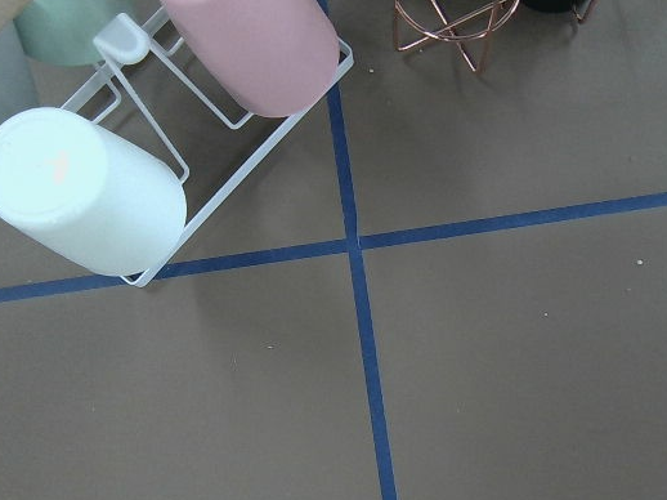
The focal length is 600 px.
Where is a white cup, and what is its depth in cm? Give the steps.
Position in the image: (86, 192)
Edges: (50, 247), (115, 134)
Size in pixels = √((115 − 50)² + (247 − 134)²) = 130 px
Real size ≈ 6.2 cm
Distance = focal length × real size ÷ size in pixels = 600 × 6.2 ÷ 130 = 28.6 cm
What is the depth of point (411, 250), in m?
0.423
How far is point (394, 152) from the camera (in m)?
0.432
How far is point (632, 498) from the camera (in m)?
0.399
